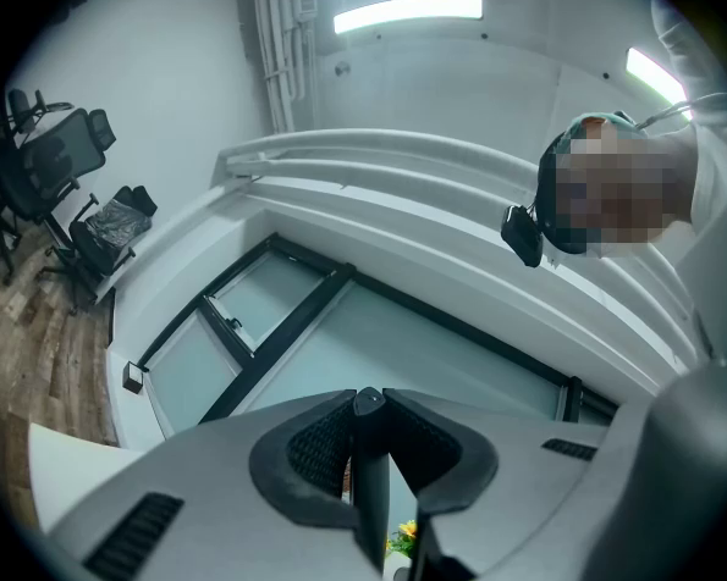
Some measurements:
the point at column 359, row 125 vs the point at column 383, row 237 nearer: The point at column 383, row 237.
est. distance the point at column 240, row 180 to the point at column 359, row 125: 1.43m.
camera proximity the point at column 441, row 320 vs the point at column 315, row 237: The point at column 441, row 320.
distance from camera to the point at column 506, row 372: 0.82m.
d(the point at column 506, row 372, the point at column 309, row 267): 1.48m.
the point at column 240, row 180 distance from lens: 1.61m.
